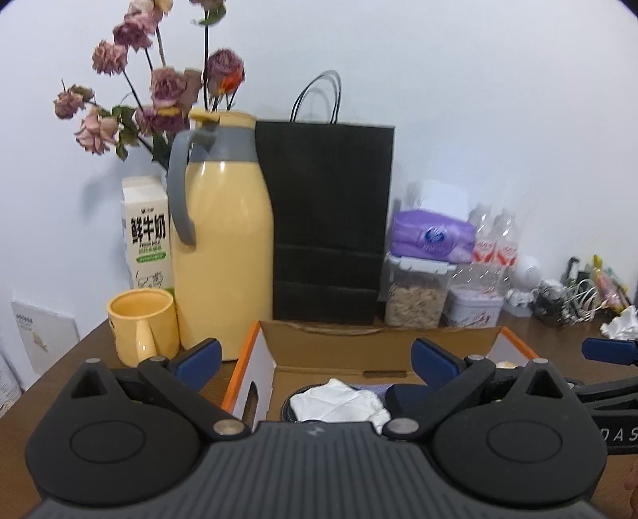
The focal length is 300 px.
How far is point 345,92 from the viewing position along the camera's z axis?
49.8 cm

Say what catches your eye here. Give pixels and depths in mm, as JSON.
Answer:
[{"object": "wall", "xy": [478, 100], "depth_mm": 485}, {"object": "glossy yellow thermos jug", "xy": [223, 247], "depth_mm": 330}]

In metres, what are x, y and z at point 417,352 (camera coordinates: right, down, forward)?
(0.047, 0.040, 0.129)

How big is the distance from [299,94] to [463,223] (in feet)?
1.241

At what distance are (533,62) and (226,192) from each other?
0.749 meters

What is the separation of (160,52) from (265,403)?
0.529 metres

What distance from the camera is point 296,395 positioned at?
0.930 ft

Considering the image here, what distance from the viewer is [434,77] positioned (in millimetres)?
477

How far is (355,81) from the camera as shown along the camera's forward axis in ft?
1.606

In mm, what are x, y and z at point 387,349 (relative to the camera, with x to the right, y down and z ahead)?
(87, 102, 352)

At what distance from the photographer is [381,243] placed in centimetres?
46.4

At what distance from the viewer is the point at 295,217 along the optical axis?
468 millimetres

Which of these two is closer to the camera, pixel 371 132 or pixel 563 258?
pixel 371 132

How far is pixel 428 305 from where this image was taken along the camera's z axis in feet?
1.542

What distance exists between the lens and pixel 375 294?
0.486 metres

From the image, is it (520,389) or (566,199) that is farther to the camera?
(566,199)

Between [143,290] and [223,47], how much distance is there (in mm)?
494

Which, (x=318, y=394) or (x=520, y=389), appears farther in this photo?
(x=318, y=394)
